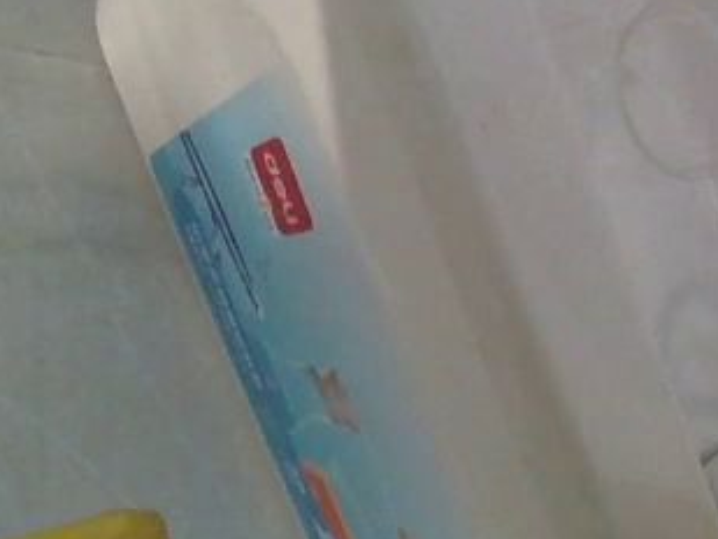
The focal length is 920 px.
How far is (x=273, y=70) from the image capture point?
0.118 m

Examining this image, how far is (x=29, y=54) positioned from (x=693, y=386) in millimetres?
231

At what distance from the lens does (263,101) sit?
0.413 ft

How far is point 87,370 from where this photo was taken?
0.741ft

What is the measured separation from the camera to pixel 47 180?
0.734 ft

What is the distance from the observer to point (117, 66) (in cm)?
20.6

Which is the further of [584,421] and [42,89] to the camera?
[42,89]

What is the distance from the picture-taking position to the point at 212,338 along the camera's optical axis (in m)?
0.240

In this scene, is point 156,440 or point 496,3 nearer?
point 496,3

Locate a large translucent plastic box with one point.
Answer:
(403,5)

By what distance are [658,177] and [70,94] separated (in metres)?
0.192

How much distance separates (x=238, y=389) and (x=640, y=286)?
0.461ft

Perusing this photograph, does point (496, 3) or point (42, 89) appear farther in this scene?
point (42, 89)

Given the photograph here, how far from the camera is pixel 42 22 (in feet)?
0.739

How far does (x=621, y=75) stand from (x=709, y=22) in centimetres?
3.9

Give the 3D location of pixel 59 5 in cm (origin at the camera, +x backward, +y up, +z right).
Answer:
(-22.7, 6.5, -7.3)

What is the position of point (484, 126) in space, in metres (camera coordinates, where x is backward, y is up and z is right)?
(-0.081, 0.013, 0.011)

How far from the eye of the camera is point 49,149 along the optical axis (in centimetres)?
22.4
